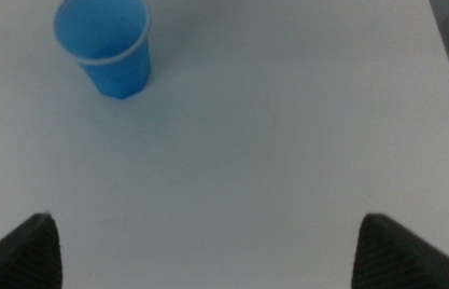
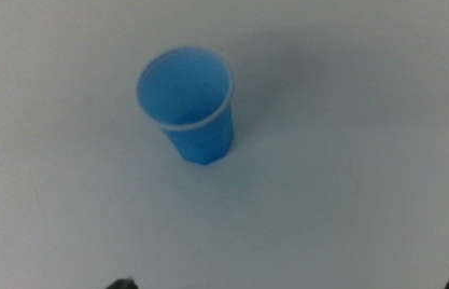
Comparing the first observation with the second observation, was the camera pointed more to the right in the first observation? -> yes
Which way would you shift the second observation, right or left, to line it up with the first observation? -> left
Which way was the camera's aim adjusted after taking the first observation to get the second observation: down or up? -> up
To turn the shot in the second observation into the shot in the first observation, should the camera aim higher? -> no
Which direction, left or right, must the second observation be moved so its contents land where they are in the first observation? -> left
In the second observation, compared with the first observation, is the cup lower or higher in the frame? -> lower
